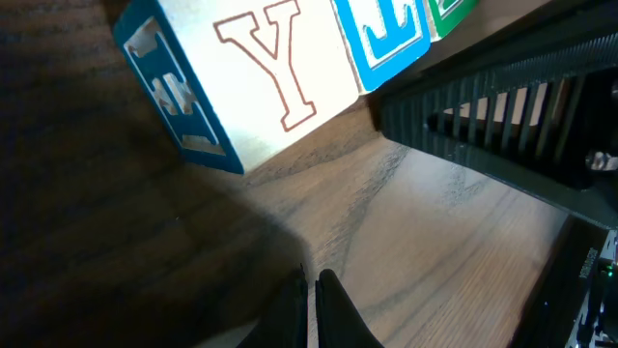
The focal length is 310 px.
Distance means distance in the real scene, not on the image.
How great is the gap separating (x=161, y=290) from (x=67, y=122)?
0.041 m

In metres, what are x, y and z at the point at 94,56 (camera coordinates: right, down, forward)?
(-0.042, -0.023, 0.060)

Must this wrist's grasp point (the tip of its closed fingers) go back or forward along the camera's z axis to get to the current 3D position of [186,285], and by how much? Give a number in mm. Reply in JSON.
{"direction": "back", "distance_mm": 19}

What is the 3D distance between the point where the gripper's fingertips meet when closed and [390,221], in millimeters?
47

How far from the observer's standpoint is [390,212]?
0.410 ft

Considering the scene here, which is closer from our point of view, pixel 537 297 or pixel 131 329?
pixel 131 329

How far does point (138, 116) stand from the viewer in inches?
2.60

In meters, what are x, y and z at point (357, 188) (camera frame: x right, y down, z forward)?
(0.016, 0.005, 0.112)

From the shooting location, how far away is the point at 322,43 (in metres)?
0.057

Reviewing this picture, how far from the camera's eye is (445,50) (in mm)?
140

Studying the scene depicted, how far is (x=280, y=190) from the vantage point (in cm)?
9.1

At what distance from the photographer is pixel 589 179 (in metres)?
0.089

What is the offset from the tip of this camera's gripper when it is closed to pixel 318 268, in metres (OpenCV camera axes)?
(0.003, -0.003, 0.008)

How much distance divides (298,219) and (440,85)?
0.059 metres

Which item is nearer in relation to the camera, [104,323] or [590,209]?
[104,323]

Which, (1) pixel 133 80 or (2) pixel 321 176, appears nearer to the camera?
(1) pixel 133 80

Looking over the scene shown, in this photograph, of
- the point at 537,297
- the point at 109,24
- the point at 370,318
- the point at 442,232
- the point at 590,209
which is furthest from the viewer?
the point at 537,297

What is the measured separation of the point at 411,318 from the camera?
144 mm

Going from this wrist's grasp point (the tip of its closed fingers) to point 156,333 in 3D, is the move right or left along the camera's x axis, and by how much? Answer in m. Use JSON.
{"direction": "left", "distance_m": 0.035}

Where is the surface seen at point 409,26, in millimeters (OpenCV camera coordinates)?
(23, -34, 72)

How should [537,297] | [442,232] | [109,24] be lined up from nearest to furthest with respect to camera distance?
[109,24] < [442,232] < [537,297]

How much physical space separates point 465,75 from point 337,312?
7.3cm

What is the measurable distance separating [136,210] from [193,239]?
0.049 feet

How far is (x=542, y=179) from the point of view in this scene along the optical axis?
9.5 centimetres

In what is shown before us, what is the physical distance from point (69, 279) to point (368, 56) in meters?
0.075

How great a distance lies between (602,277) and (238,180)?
341mm

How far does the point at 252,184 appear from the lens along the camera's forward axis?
0.085m
